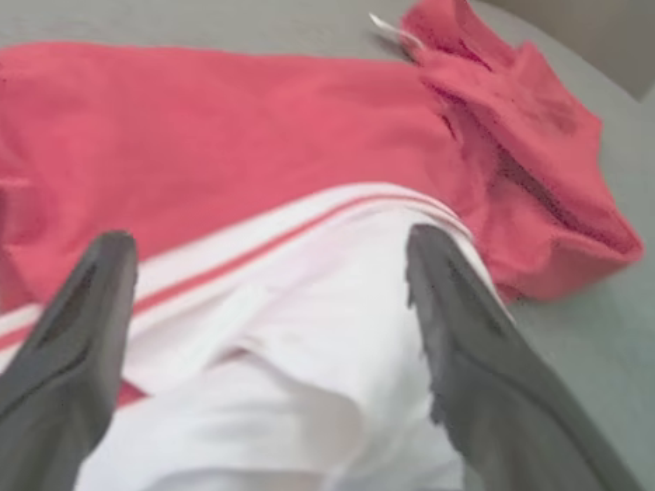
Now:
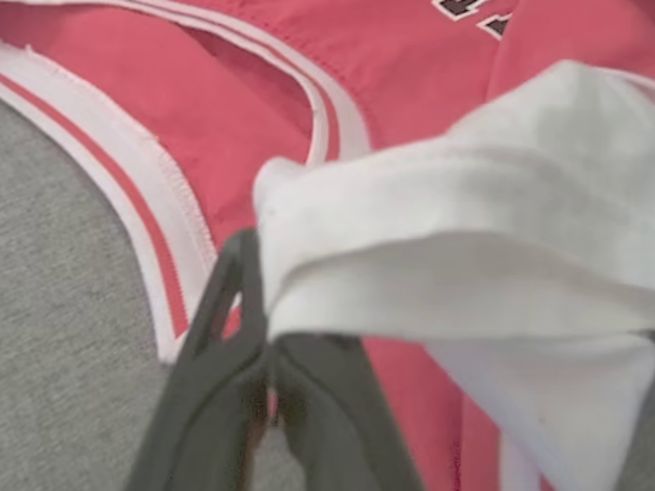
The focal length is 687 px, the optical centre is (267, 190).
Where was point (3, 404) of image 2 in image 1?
out of view
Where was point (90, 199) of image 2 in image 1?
out of view
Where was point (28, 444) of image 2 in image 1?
out of view
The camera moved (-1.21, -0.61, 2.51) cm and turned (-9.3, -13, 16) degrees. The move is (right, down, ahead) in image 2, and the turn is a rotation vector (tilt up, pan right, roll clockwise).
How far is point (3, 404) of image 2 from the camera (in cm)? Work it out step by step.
Match in image 1: out of view, so can't triangulate
Depth by eye ~ 14.5 cm
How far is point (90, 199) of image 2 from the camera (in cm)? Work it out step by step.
Match in image 1: out of view, so can't triangulate
Depth by eye ~ 18.0 cm
